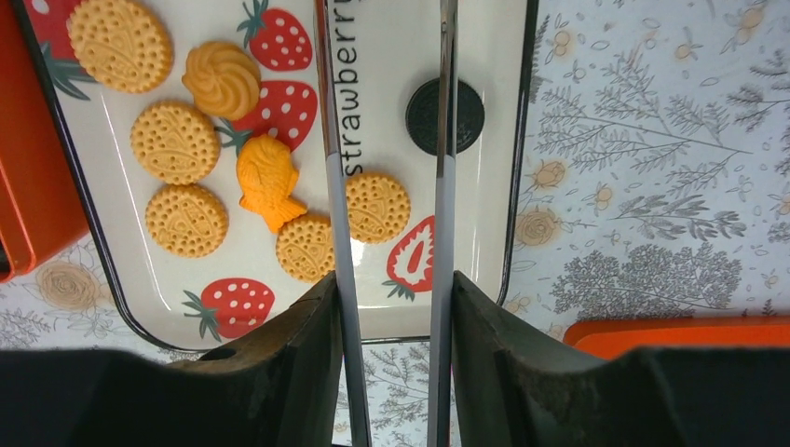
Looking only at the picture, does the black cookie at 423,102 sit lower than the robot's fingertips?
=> No.
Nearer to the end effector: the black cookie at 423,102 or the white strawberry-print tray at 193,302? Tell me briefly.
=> The black cookie — that one's closer.
